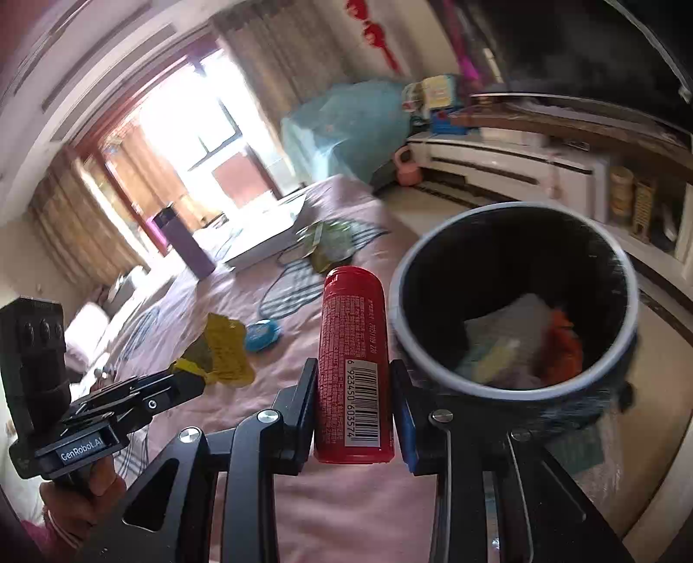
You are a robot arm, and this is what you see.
The purple bottle vs the red tube can, which is nearer the lens? Tell me briefly.
Answer: Looks like the red tube can.
Find the true width of the red tube can. Tell me briefly.
Answer: About 2.8 centimetres, judging by the image.
